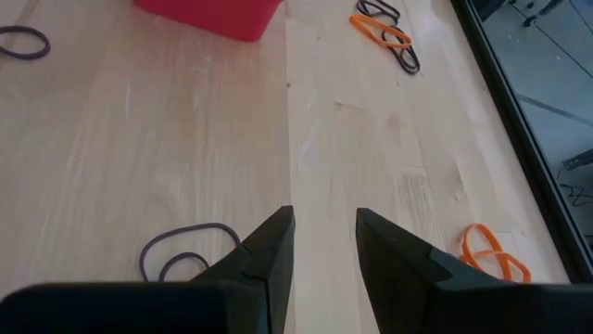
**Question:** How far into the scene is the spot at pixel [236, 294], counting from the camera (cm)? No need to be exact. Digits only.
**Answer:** 4

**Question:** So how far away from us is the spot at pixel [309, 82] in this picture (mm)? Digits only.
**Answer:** 282

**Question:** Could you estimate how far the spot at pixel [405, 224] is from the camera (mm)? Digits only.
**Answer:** 252

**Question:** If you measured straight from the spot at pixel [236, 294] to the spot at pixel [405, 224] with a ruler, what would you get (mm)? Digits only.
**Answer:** 237

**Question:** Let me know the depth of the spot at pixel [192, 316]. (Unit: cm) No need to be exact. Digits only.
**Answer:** 4

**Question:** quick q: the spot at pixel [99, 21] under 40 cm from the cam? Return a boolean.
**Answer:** true

